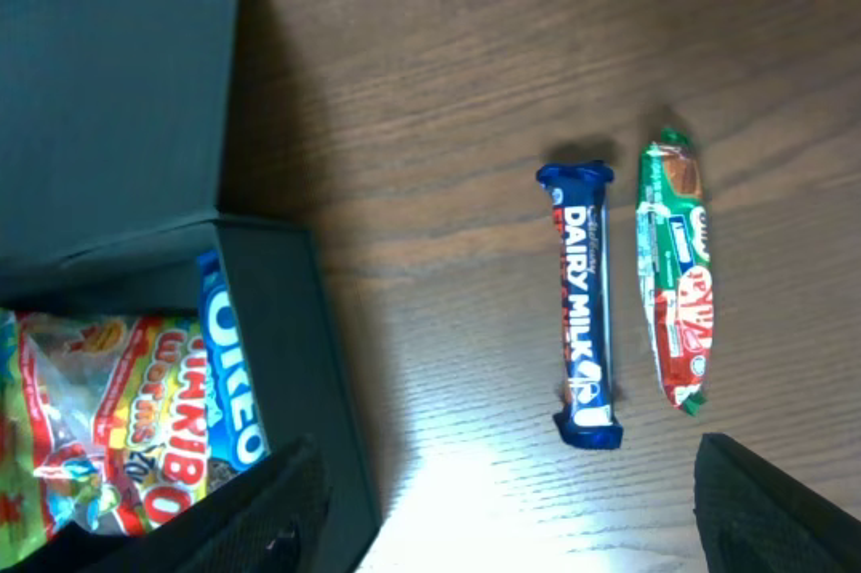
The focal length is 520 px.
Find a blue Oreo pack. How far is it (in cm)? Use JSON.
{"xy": [239, 447], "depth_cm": 23.9}
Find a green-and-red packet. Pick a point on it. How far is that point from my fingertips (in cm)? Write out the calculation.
Where the fingertips would meet: at (501, 476), depth ~ 9.5 cm
Green-and-red packet: at (676, 282), depth ~ 24.6 cm
Ahead = object depth - fingertip depth = 24.6 - 9.5 = 15.1 cm
Right of the fingertips ~ 8.3 cm
Down from the fingertips ~ -3.6 cm
Total distance = sqrt(ahead**2 + right**2 + down**2) = sqrt(15.1**2 + 8.3**2 + (-3.6)**2) = 17.6 cm
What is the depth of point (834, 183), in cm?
26.0
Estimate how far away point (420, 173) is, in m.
0.284
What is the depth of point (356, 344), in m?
0.294
